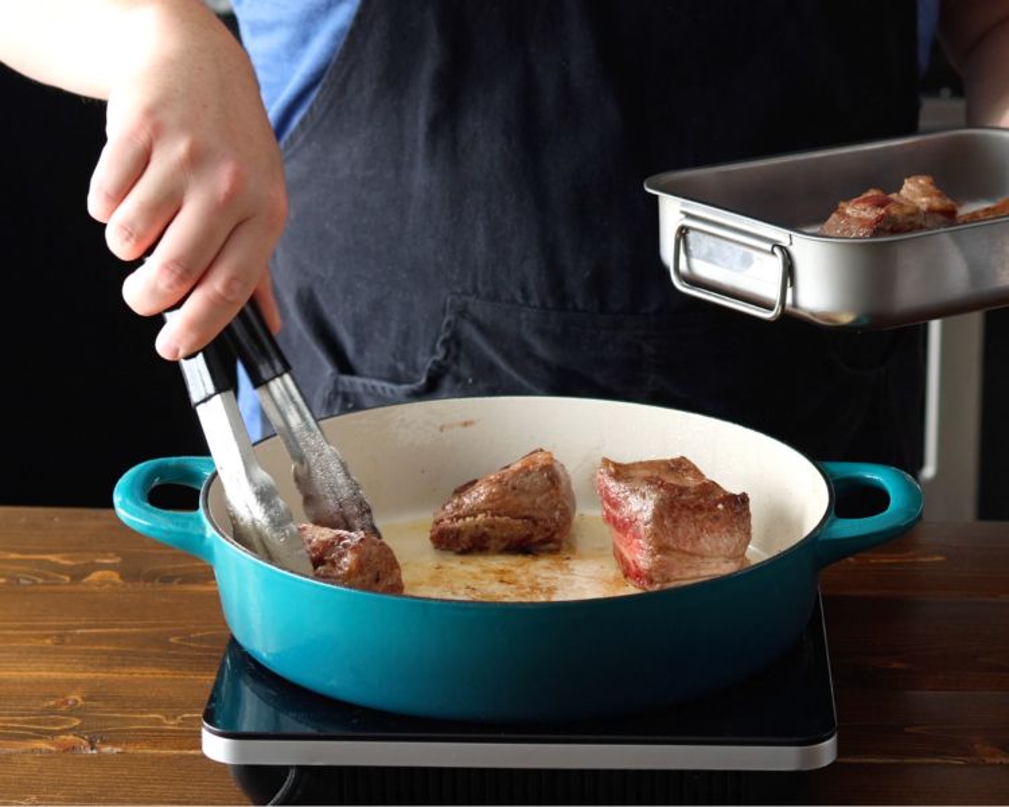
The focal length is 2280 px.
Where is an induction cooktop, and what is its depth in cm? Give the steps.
Location: (525, 757)
Opposite edges: (207, 752), (832, 736)
Size in the image = √((832 − 207)² + (752 − 736)²) = 625 px
Real size ≈ 28.4 cm
Distance from the camera = focal length × real size ÷ size in the image = 2280 × 28.4 ÷ 625 = 103.6 cm
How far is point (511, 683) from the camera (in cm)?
102.2
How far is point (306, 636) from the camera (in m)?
1.05
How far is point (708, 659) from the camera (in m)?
1.04
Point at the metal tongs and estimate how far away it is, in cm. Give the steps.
Location: (293, 433)
Opposite edges: (221, 336), (310, 576)
Size in the image = √((310 − 221)² + (576 − 336)²) = 256 px
Real size ≈ 13.1 cm
Distance from the camera = focal length × real size ÷ size in the image = 2280 × 13.1 ÷ 256 = 116.7 cm
